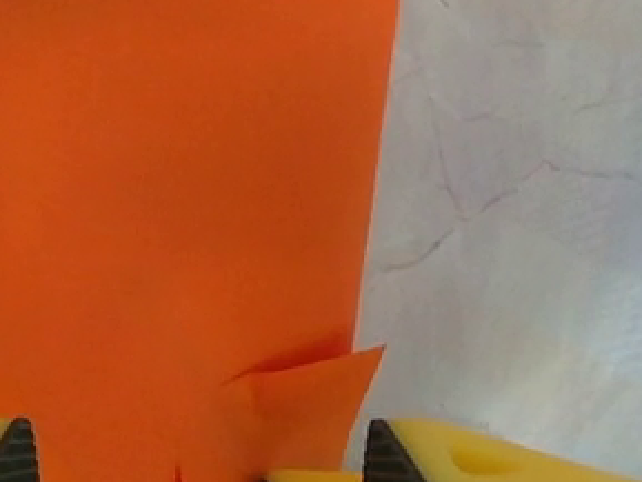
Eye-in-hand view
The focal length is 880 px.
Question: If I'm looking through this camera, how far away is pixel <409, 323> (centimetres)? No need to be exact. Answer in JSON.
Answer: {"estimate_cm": 22}

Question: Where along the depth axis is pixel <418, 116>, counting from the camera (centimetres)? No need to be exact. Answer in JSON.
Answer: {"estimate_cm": 18}

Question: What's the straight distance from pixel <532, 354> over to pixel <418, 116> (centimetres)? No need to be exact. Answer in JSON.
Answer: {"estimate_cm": 12}

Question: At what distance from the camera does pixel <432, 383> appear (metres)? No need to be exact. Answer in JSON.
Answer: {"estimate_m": 0.24}

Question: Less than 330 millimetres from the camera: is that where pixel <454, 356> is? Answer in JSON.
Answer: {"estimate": true}

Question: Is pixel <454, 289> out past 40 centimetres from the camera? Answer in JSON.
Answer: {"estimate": false}

